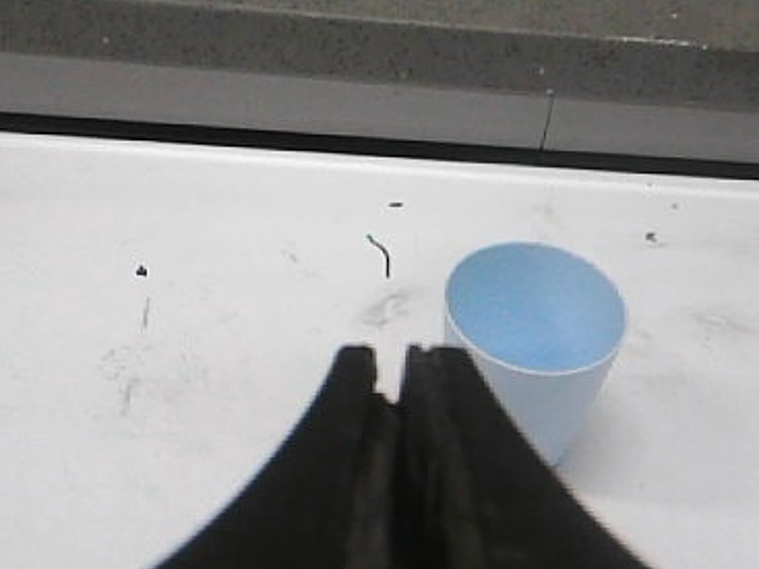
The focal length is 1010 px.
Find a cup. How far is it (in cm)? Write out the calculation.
Pixel: (532, 311)
Endpoints: (479, 251), (596, 393)
Apparent span = √((596 − 479)² + (393 − 251)²) = 184 px
Physical span ≈ 7.9 cm
Depth = focal length × physical span ÷ apparent span = 1010 × 7.9 ÷ 184 = 43.4 cm
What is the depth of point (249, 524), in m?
0.081
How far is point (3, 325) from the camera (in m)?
0.488
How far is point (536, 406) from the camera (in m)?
0.407
